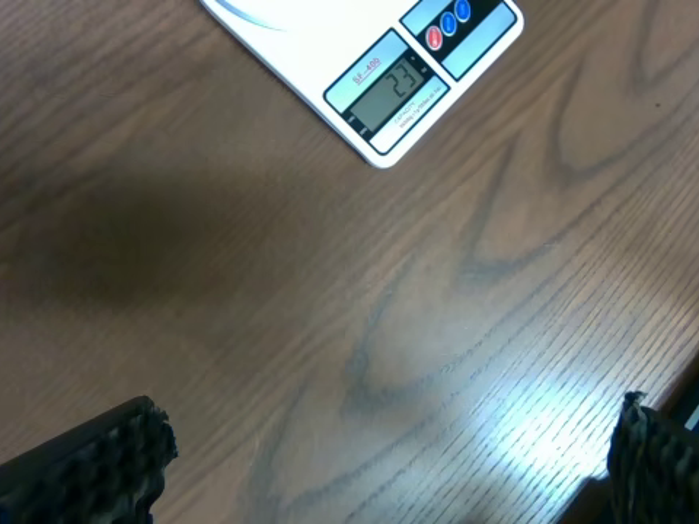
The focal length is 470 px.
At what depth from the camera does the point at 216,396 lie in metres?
0.30

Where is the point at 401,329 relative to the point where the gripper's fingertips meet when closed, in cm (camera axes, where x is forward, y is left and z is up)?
(21.0, -2.5, -1.0)

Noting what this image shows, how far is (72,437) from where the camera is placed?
0.255 feet

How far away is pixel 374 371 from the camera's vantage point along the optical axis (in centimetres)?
30.1

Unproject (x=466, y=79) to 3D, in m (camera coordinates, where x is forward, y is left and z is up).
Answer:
(0.310, -0.079, 0.123)

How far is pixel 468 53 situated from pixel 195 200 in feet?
0.67

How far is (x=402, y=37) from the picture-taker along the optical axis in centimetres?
30.6

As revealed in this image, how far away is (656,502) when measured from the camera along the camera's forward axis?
3.14 inches

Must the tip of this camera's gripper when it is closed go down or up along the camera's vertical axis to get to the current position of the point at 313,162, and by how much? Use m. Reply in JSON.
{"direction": "up", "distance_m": 0.100}

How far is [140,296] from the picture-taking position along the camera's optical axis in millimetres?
305

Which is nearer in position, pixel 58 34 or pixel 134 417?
pixel 134 417

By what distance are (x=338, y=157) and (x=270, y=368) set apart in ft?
0.47

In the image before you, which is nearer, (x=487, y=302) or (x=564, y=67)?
(x=487, y=302)

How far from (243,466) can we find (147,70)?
260mm

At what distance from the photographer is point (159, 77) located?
321 mm

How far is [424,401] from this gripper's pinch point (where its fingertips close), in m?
0.22

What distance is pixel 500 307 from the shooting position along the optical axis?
0.31 meters

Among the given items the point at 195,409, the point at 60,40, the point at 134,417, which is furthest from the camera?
the point at 60,40

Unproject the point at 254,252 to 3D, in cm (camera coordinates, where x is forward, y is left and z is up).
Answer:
(30.9, 6.0, 0.6)

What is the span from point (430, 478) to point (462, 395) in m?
0.06

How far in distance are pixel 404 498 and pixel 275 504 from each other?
79 mm

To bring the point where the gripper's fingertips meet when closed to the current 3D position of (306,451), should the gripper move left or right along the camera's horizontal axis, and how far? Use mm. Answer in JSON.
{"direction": "left", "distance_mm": 34}

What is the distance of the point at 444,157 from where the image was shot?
31.8 cm

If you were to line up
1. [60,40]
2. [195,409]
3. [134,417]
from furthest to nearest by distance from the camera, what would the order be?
[60,40], [195,409], [134,417]

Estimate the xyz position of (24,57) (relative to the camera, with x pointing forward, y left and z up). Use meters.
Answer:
(0.321, 0.206, 0.131)

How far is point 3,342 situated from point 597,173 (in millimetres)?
397
